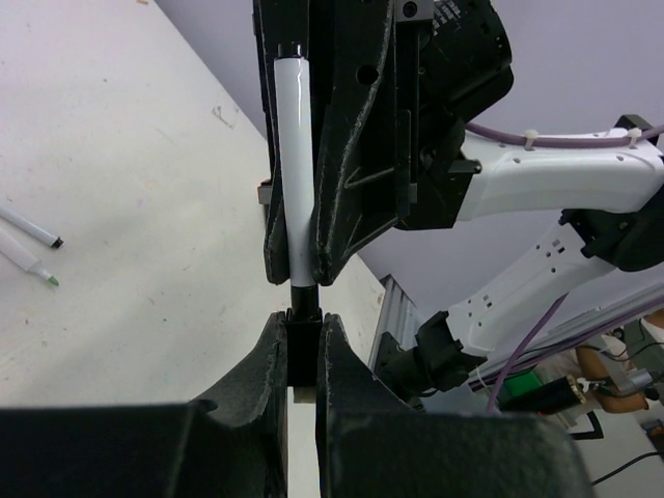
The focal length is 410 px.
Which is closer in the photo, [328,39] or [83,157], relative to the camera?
[328,39]

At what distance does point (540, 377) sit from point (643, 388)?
221 millimetres

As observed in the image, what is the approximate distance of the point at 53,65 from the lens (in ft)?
1.402

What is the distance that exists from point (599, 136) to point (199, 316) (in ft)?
1.304

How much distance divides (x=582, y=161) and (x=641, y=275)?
0.476 metres

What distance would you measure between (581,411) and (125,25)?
3.796ft

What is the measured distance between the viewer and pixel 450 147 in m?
0.270

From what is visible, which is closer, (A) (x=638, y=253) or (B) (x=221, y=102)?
(A) (x=638, y=253)

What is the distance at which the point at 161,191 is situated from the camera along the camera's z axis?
454mm

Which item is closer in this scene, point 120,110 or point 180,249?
point 180,249

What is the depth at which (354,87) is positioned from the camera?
14.3 centimetres

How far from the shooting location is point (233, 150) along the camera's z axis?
0.640m

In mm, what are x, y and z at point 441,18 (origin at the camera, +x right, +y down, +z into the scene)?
(57, -131, 224)

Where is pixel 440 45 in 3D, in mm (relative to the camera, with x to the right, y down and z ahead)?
(57, -117, 226)

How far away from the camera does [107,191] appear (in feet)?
1.288

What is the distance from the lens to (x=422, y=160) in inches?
10.63

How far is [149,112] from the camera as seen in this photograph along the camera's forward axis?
51.9cm

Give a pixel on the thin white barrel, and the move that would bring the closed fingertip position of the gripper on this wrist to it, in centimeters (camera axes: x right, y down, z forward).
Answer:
[294, 166], offset (-0.4, -4.9, -3.3)
